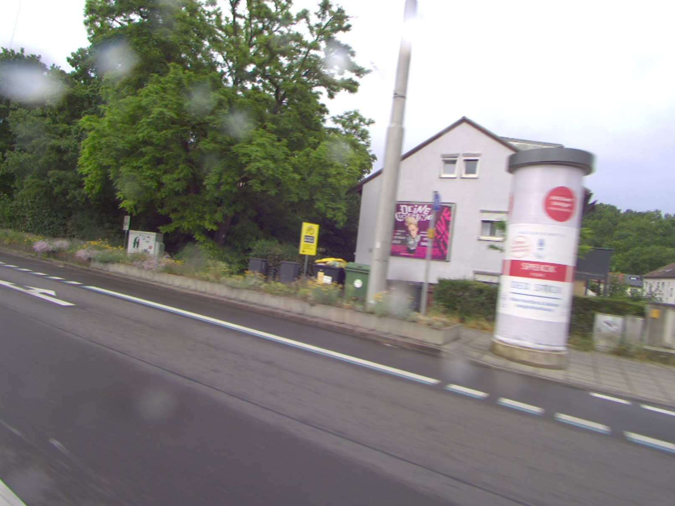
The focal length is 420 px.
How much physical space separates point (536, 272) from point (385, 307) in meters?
3.28

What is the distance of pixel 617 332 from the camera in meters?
11.0

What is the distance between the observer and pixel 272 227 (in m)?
24.5

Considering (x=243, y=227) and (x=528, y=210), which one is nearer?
(x=528, y=210)

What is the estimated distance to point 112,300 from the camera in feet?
31.4

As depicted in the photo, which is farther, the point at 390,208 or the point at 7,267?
the point at 7,267

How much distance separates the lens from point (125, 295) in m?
10.6

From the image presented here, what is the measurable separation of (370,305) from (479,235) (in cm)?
1088

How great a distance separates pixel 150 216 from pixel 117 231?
2.61 metres

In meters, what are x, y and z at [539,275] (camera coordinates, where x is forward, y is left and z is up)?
(8.47, -4.03, -0.44)

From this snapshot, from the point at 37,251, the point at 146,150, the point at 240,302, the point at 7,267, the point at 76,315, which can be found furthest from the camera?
the point at 146,150

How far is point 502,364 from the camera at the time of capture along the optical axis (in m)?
8.08

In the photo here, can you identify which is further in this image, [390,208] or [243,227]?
[243,227]

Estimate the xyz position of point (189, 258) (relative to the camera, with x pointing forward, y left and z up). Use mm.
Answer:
(20614, 7410, -277)

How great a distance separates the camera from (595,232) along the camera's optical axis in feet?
41.1

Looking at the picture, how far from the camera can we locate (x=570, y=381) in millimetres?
7560

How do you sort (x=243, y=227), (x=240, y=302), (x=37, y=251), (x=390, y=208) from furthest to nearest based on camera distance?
(x=243, y=227) → (x=37, y=251) → (x=240, y=302) → (x=390, y=208)

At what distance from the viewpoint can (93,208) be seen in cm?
2340

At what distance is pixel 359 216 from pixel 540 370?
59.7 ft

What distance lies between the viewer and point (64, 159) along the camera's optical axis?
2103cm

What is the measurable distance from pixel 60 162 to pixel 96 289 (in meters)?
15.7

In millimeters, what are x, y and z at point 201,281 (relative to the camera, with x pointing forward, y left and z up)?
(12751, 4228, -842)

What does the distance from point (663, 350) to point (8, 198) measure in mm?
36139
